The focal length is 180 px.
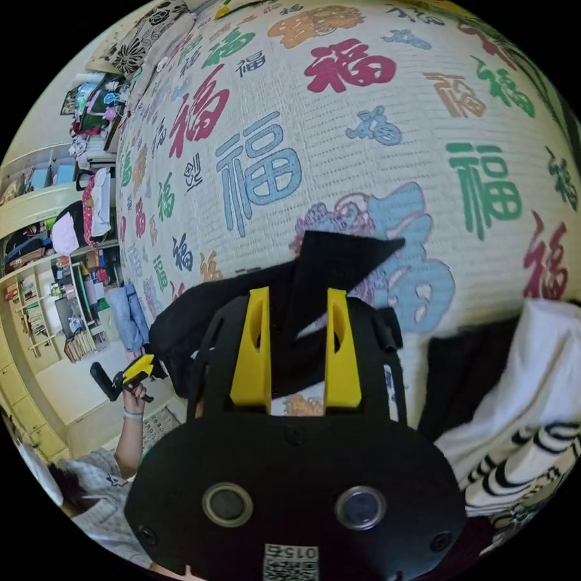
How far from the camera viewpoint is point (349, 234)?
0.19 meters

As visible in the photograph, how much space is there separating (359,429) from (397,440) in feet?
0.04

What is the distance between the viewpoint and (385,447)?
0.123ft

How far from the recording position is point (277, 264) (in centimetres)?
25.0

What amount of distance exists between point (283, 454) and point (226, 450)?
16 mm

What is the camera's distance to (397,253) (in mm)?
174

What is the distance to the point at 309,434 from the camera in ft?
0.14

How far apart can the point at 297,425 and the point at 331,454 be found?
1.3cm

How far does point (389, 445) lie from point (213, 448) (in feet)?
0.17

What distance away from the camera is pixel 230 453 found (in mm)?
39

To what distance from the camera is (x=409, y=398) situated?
0.20 meters

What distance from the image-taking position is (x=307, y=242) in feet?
0.71

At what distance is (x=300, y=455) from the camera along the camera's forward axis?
0.127 ft

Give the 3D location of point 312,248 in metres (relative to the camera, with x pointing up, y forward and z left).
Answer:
(0.050, 0.217, -0.026)

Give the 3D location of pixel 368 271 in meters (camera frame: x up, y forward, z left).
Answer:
(0.021, 0.195, -0.087)

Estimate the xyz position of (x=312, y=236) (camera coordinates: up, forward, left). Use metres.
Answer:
(0.064, 0.213, -0.025)
